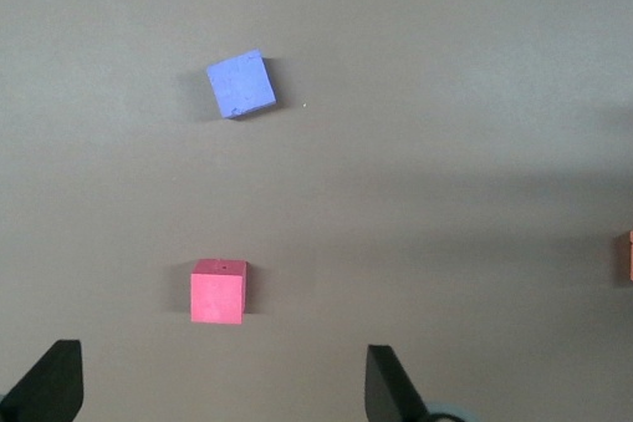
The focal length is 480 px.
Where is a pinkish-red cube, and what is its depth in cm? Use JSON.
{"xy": [219, 291], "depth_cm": 55.5}
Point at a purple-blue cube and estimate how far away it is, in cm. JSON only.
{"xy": [240, 86], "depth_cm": 51.9}
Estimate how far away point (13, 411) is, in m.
0.114
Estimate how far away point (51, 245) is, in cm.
61.6
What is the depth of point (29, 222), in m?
0.613
